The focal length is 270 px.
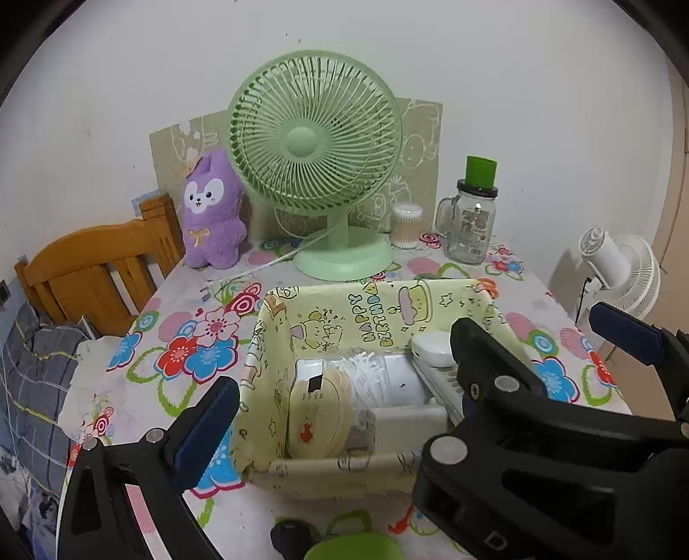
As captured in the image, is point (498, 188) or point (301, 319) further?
point (498, 188)

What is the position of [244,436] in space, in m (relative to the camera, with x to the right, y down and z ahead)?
(-0.055, 0.084, 0.121)

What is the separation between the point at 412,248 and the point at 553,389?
34.9 centimetres

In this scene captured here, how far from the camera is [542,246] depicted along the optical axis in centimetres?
59.7

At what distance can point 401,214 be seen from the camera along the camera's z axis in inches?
18.47

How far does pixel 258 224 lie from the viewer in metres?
0.540

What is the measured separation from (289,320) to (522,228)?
62.5cm

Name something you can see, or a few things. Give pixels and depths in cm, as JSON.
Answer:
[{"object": "yellow fabric basket", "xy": [372, 322], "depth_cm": 24.6}, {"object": "cream round case", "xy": [319, 416], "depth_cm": 18.0}, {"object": "grey-white remote", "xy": [439, 381], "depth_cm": 19.7}]

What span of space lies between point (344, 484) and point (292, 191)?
300 millimetres

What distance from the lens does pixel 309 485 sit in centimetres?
11.2

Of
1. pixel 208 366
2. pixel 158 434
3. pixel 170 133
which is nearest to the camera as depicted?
pixel 158 434

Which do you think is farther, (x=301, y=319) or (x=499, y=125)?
(x=499, y=125)

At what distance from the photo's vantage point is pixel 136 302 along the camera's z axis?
591mm

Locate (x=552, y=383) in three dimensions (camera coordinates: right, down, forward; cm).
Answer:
(24.5, 11.5, 22.9)

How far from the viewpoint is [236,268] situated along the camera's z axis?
46.5cm

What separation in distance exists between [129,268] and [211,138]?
0.388 meters

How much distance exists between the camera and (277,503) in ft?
0.508

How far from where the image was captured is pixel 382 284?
0.232 meters
